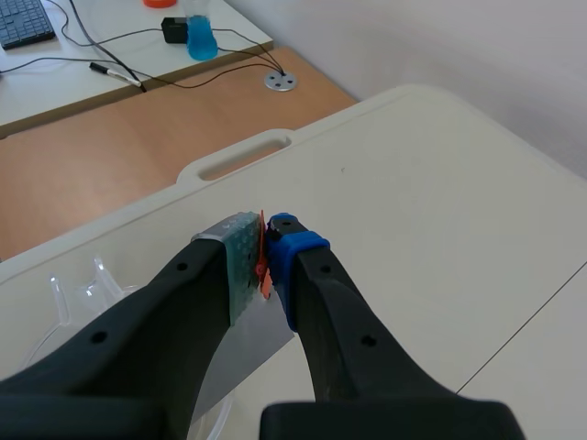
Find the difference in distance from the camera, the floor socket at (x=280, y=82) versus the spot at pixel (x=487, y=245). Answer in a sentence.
The floor socket at (x=280, y=82) sits 0.484 metres further back.

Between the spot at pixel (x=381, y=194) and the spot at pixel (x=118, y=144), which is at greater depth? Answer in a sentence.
The spot at pixel (x=118, y=144) is further.

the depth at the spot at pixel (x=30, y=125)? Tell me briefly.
Roughly 0.680 metres from the viewpoint.

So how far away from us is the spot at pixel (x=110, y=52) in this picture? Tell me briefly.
0.808 metres, roughly.

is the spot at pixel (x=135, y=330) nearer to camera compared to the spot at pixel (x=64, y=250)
Yes.

